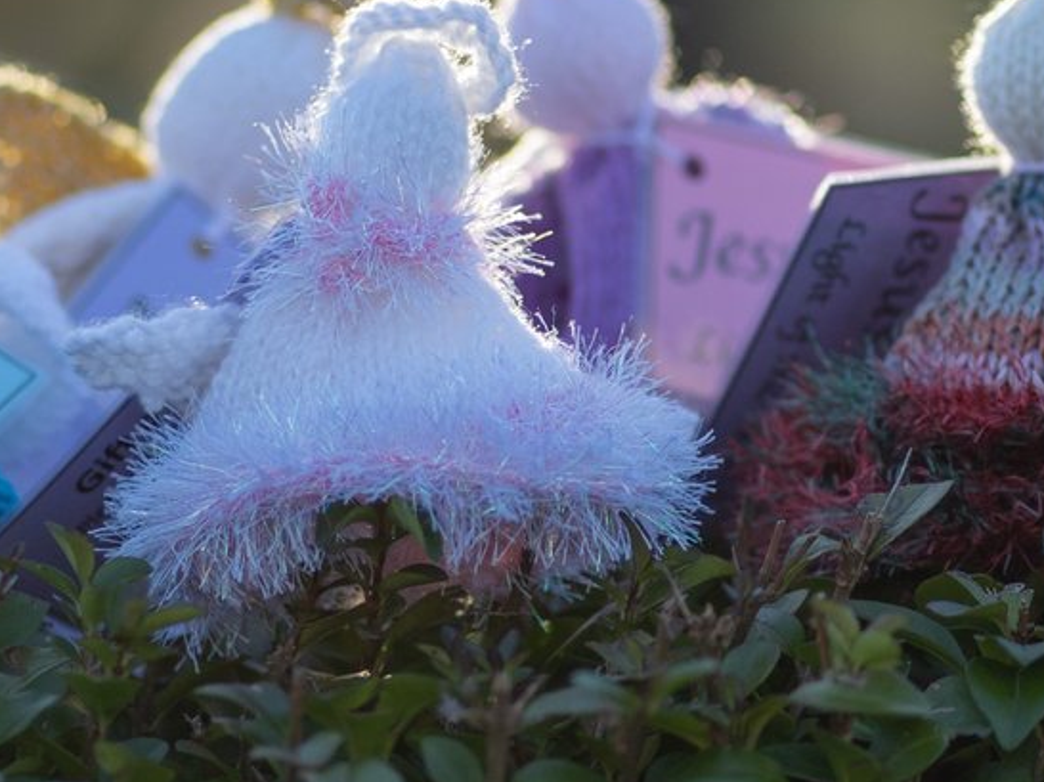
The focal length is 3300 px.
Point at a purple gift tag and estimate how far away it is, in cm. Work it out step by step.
Position in the image: (853, 274)
Edge pixels: (710, 427), (960, 161)
Size in pixels = √((960 - 710)² + (427 - 161)²) = 365 px
Physical size ≈ 5.9 cm
Depth = focal length · physical size / size in pixels = 3300 · 5.9 / 365 = 53.3 cm
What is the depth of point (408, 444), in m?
0.458
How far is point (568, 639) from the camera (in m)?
0.447
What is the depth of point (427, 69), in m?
0.502
